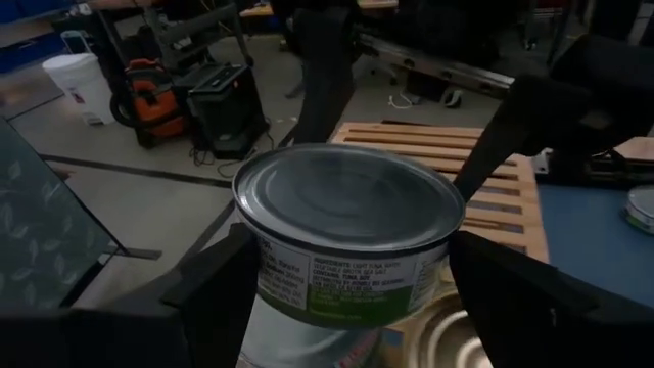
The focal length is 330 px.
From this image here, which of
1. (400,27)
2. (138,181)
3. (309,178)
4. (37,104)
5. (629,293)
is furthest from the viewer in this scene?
(37,104)

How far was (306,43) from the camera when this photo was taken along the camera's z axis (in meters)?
0.131

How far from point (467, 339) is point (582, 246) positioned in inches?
14.16

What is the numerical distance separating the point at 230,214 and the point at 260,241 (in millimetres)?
1888

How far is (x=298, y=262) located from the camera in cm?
9.6

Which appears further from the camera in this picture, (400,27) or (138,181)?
(138,181)

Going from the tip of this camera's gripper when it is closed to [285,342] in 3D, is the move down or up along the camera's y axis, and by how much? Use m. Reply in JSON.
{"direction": "down", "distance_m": 0.049}

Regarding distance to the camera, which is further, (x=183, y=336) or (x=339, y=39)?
(x=339, y=39)

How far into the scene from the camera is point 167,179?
2.247 meters

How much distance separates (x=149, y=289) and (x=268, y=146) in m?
2.418

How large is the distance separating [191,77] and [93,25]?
90.0cm

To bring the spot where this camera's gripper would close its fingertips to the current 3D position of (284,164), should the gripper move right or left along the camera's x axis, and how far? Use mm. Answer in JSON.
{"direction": "left", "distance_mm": 27}

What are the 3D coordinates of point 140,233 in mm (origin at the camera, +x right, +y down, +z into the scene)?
(-1063, 262, 1853)

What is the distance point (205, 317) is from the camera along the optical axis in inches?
2.66

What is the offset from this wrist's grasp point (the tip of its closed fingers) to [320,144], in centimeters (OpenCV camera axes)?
(-1.4, -3.6, 2.5)

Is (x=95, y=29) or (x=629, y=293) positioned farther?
(x=95, y=29)

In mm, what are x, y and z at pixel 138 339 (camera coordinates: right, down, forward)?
(-28, 22, 48)

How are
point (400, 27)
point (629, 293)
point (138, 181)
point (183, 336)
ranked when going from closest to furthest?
point (183, 336), point (400, 27), point (629, 293), point (138, 181)

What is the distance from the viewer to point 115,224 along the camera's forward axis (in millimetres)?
1944

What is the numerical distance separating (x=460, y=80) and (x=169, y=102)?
2706 mm

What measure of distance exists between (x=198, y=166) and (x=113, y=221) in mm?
625

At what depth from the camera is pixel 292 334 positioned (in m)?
0.147

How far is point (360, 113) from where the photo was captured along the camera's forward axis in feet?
9.080

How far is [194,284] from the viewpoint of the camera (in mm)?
67

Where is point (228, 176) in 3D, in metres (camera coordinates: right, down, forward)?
(-0.664, -0.070, 2.180)

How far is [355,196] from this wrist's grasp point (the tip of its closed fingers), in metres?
0.016

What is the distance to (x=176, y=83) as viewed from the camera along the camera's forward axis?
7.186 feet
